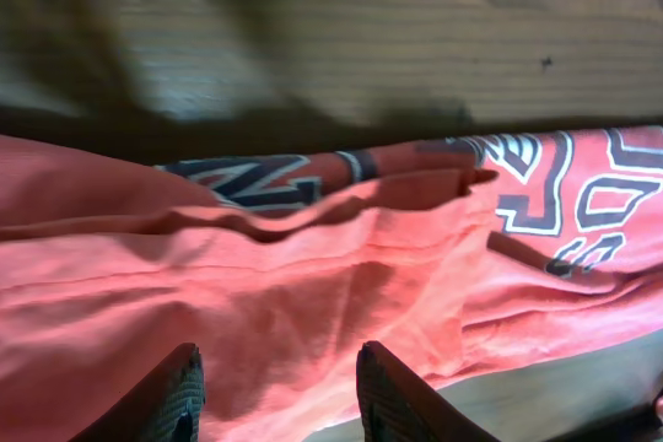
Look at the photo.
Verify: TCP axis passes within 0.8 in of the red cloth at (254, 283). -> yes
